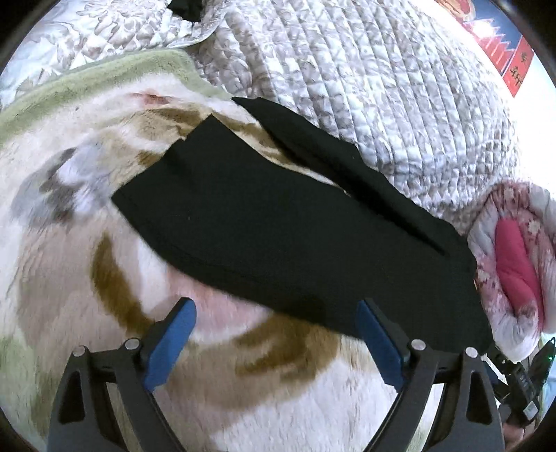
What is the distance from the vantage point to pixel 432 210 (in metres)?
0.448

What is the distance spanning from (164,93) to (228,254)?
235 mm

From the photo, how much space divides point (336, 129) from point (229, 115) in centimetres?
24.4

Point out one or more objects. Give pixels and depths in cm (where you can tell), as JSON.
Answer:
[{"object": "black pants", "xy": [285, 236], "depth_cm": 16.2}, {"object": "fleece blanket", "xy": [87, 216]}]

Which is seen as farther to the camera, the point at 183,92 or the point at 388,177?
the point at 388,177

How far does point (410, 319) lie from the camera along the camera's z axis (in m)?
0.167

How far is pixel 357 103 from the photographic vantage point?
329mm

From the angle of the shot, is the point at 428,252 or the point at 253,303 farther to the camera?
the point at 428,252

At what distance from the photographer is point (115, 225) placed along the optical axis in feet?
0.326

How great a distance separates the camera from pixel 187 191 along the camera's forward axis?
0.141m

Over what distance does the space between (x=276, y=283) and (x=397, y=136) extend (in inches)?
16.20

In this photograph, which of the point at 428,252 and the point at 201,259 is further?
the point at 428,252

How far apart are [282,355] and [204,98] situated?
0.876ft

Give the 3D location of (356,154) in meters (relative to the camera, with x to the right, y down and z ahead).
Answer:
(0.148, -0.152, 0.345)

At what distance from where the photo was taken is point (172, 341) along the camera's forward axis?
0.078m

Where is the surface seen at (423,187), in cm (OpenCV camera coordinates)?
(35.8, -12.3, 41.2)

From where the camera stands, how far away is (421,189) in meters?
0.418

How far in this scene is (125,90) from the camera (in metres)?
0.160
